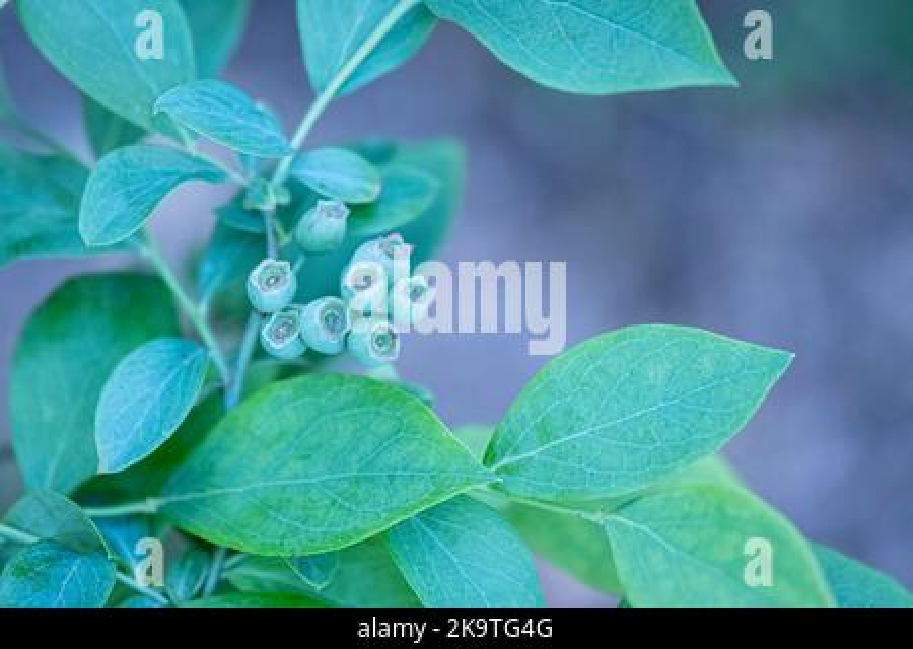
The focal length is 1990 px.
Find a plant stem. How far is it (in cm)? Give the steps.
Position in the image: (187, 307)
Endpoints: (147, 232), (230, 384)
Size in pixels = √((230 - 147)² + (384 - 232)²) = 173 px
Actual size ≈ 3.0 cm
Distance from the camera = focal length · actual size / size in pixels = 1990 · 3.0 / 173 = 34.5 cm
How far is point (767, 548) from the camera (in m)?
0.294
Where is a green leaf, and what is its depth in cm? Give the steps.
Position in the image: (317, 469)
Endpoints: (163, 497), (459, 445)
Size in pixels = √((459 - 163)² + (497 - 445)²) = 301 px
Actual size ≈ 4.7 cm
Distance from the camera = focal length · actual size / size in pixels = 1990 · 4.7 / 301 = 31.1 cm
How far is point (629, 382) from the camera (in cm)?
30.5
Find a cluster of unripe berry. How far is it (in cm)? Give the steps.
Position in the image: (356, 303)
Endpoints: (250, 301), (433, 291)
Size in pixels = √((433 - 250)² + (301 - 291)²) = 183 px
Actual size ≈ 2.9 cm
Distance from the camera = focal length · actual size / size in pixels = 1990 · 2.9 / 183 = 31.5 cm
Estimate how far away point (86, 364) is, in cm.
36.2
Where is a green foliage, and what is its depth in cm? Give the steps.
Position in the image: (627, 412)
Endpoints: (485, 461), (790, 355)
Size in pixels = √((790 - 485)² + (461 - 355)²) = 323 px
Actual size ≈ 4.9 cm
Distance from the camera = focal length · actual size / size in pixels = 1990 · 4.9 / 323 = 30.2 cm
